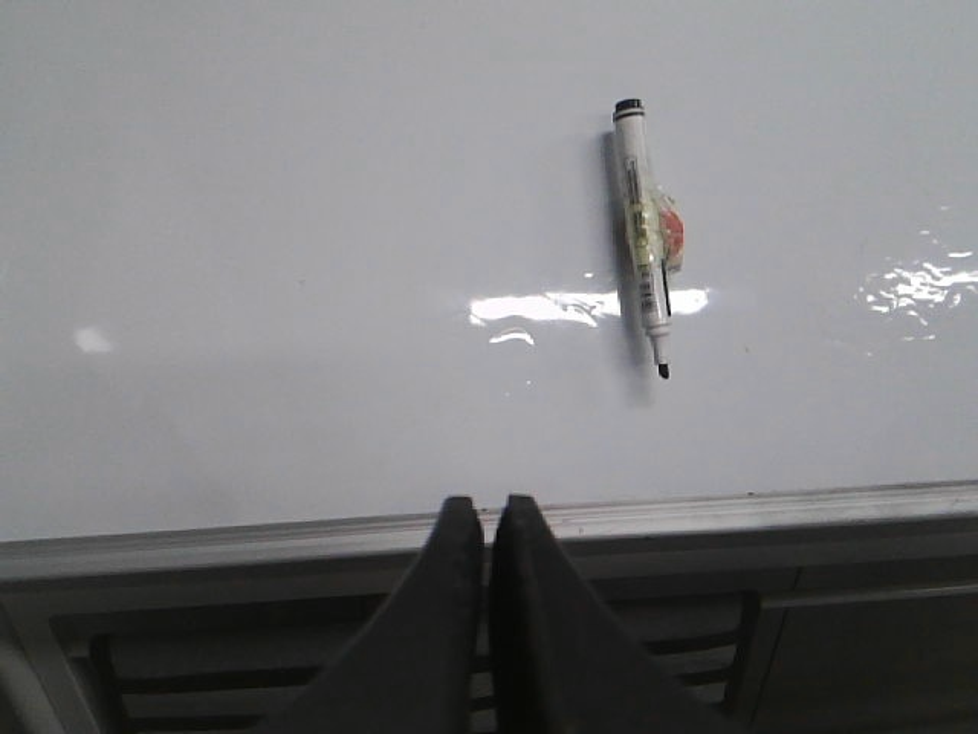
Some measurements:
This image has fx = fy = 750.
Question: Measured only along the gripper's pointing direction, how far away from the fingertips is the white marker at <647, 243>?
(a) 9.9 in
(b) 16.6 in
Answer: (a) 9.9 in

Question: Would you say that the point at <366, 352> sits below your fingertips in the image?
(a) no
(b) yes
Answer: (a) no

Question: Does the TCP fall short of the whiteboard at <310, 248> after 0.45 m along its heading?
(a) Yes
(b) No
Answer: (b) No

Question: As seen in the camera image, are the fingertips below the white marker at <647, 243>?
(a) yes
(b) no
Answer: (a) yes

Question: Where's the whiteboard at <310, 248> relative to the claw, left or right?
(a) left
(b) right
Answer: (a) left

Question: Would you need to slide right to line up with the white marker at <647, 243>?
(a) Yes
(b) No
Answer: (a) Yes

